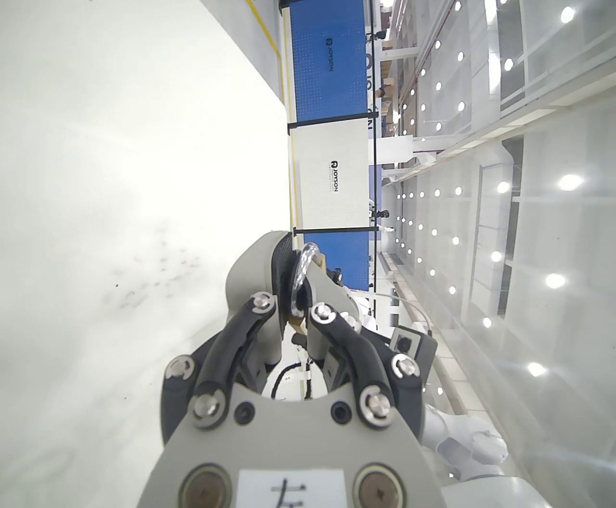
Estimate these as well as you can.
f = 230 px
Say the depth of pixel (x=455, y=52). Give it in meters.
approx. 7.182 m

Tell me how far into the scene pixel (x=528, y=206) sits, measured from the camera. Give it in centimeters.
approx. 608.7 cm

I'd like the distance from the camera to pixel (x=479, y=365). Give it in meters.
approx. 6.915 m

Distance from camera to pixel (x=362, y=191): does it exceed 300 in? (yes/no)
no

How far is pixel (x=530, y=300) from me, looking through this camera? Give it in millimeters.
approx. 5760 mm

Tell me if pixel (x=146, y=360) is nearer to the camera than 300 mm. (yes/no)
yes

